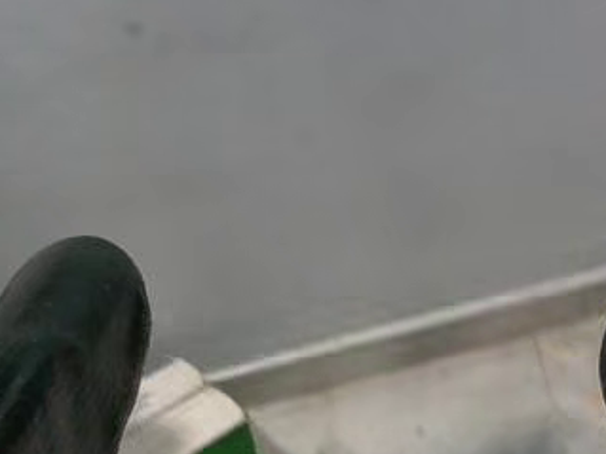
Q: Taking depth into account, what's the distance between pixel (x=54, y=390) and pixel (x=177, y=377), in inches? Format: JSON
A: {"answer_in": 42.2}
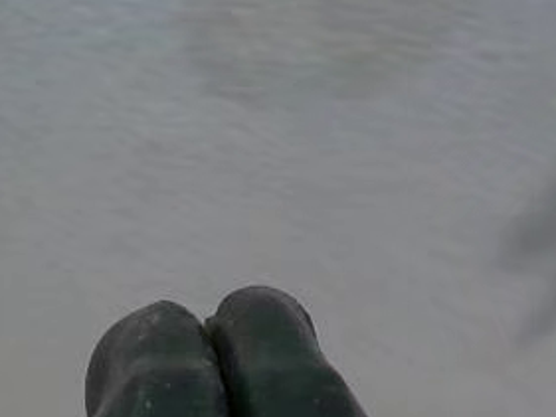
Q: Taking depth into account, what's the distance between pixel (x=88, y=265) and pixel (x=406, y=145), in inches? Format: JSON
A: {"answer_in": 4.7}
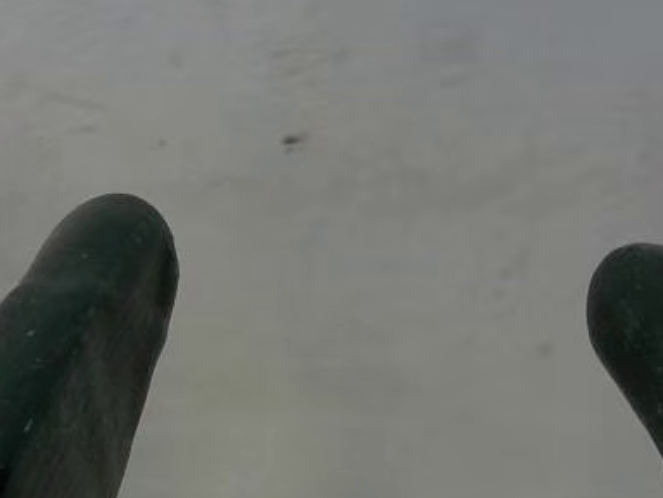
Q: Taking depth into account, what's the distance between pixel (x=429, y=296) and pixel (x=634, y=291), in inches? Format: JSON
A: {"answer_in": 16.9}
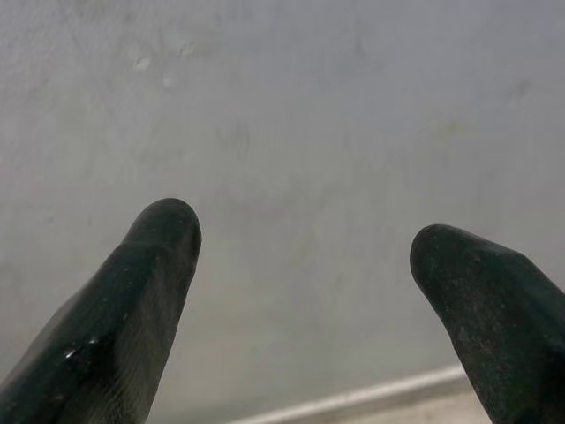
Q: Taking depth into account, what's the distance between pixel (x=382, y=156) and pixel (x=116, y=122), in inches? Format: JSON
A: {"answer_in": 11.2}
